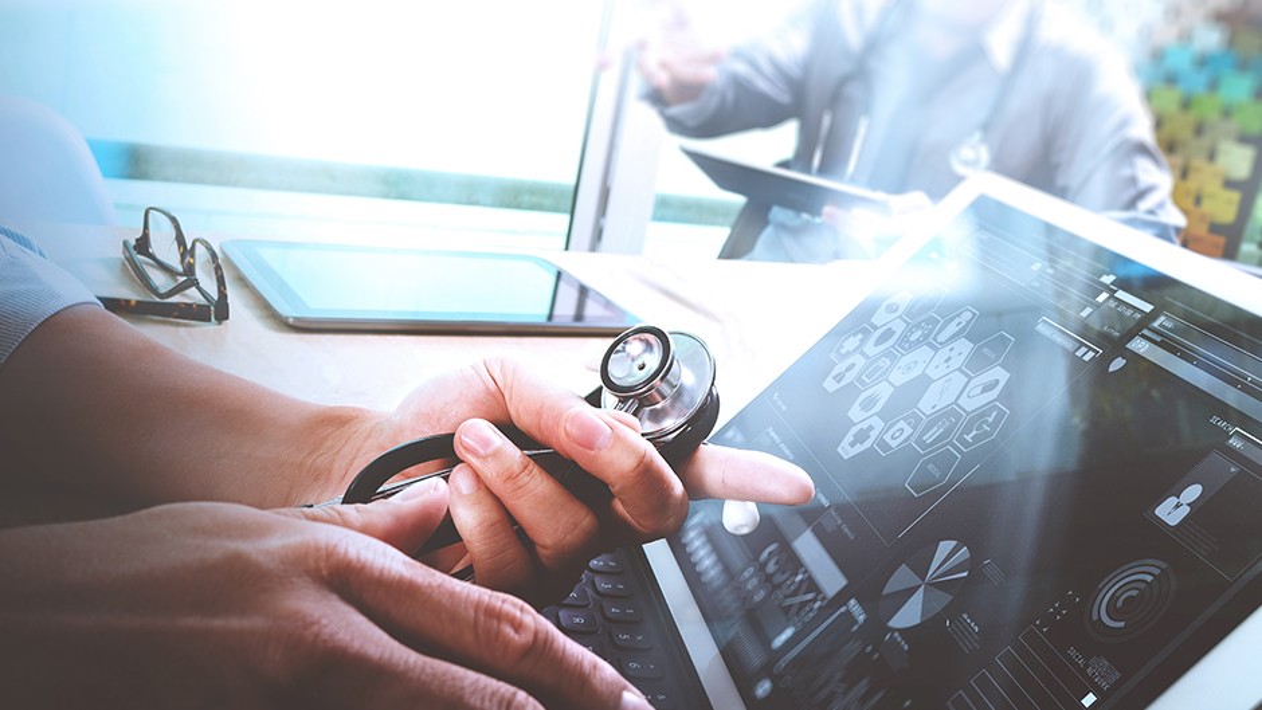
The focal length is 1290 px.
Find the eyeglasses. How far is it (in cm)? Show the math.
Position in the image: (172, 273)
Edges: (137, 236), (222, 321)
Span in pixels = √((222 − 137)² + (321 − 236)²) = 120 px
Physical span ≈ 5.8 cm
Depth = focal length × physical span / span in pixels = 1290 × 5.8 / 120 = 62.4 cm
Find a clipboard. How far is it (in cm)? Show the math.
Position in the image: (784, 185)
Edges: (680, 148), (894, 210)
Span in pixels = √((894 − 680)² + (210 − 148)²) = 223 px
Physical span ≈ 18.4 cm
Depth = focal length × physical span / span in pixels = 1290 × 18.4 / 223 = 106.4 cm
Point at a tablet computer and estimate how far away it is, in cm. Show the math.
Position in the image: (420, 289)
Edges: (239, 269), (638, 321)
Span in pixels = √((638 − 239)² + (321 − 269)²) = 402 px
Physical span ≈ 22.4 cm
Depth = focal length × physical span / span in pixels = 1290 × 22.4 / 402 = 71.9 cm
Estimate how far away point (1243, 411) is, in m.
0.52
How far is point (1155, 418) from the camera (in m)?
0.54
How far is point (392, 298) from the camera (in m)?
0.71
